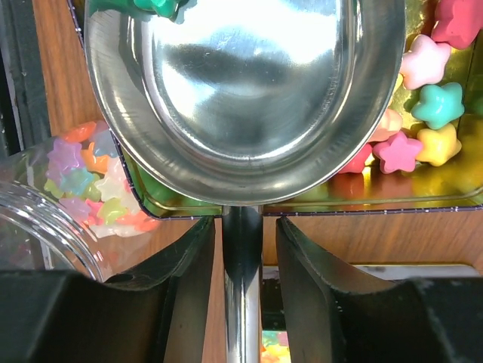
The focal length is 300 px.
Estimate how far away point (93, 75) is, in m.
0.114
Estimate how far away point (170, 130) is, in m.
0.126
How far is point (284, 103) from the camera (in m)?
0.128
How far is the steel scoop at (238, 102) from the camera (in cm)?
11.8
